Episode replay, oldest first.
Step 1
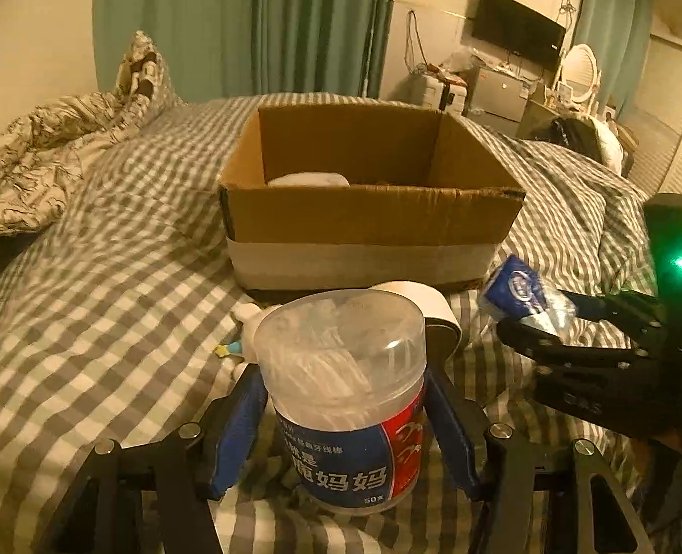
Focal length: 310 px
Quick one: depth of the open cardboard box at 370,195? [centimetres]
18.2 cm

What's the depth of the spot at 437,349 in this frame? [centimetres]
21.7 cm

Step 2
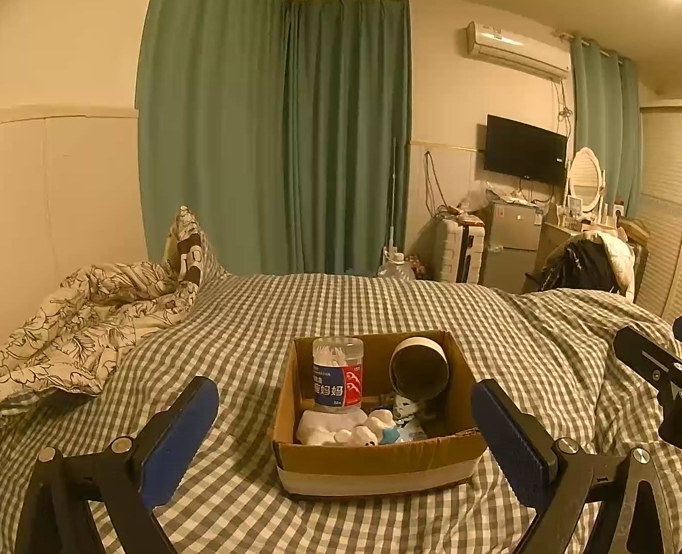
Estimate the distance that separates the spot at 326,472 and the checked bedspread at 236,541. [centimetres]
11.1 cm

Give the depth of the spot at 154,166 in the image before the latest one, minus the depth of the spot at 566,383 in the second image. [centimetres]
-8.3 cm

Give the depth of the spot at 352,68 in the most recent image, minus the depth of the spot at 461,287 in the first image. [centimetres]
171.8 cm

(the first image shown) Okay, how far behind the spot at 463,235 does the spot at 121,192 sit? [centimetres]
6.1 cm

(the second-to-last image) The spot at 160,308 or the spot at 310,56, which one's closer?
the spot at 160,308

